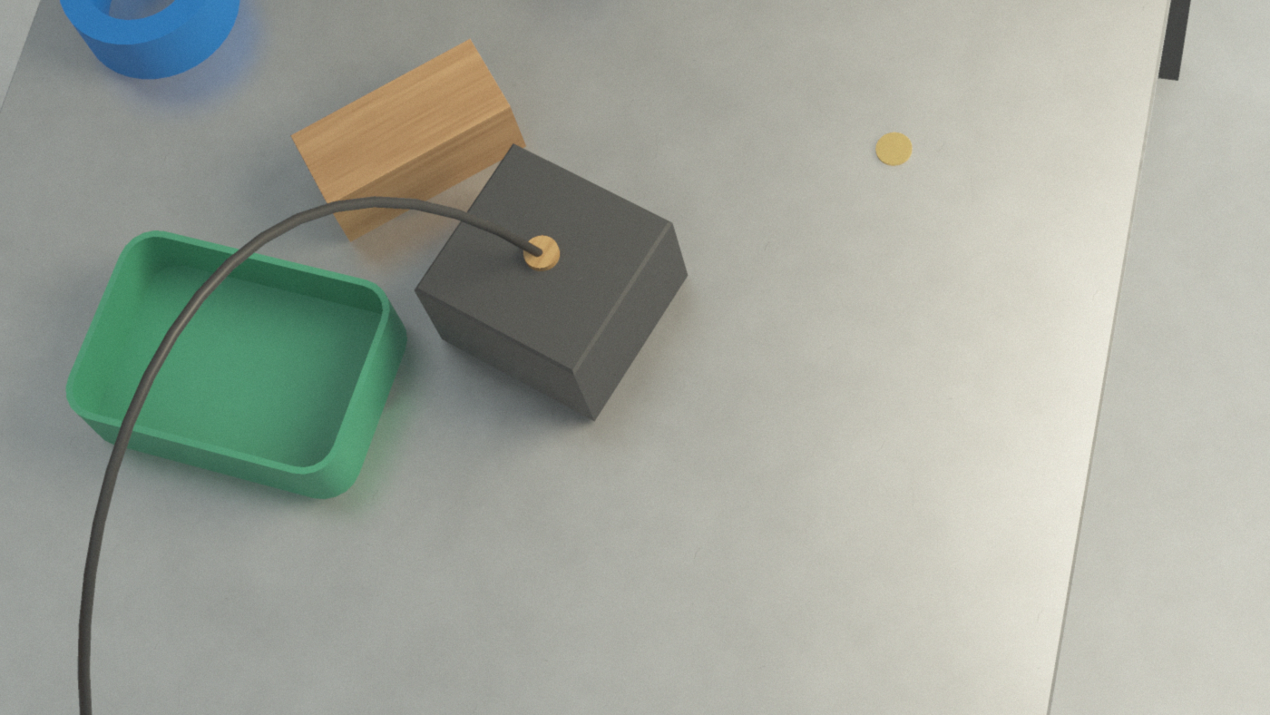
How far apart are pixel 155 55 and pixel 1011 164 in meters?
0.58

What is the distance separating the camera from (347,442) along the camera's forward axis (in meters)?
1.42

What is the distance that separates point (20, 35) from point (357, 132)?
1.15m

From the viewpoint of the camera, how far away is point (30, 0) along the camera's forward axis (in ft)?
8.27

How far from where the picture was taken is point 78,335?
4.997ft

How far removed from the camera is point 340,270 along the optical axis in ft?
4.97

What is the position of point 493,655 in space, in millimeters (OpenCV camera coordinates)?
(-86, 181, 1399)

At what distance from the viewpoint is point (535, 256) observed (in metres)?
1.40

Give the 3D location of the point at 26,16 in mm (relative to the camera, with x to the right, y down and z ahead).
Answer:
(-665, -372, 2513)

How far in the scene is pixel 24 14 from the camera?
2515 millimetres

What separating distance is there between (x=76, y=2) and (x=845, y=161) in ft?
1.75

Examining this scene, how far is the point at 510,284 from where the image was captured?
140.0cm

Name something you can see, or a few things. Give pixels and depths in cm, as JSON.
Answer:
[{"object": "coin", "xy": [893, 149], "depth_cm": 148.7}]

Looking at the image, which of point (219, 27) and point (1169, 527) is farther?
point (1169, 527)

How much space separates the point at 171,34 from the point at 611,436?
414 millimetres

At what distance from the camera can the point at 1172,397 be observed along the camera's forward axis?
2164mm

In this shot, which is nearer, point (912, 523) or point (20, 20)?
point (912, 523)

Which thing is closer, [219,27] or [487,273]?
[487,273]
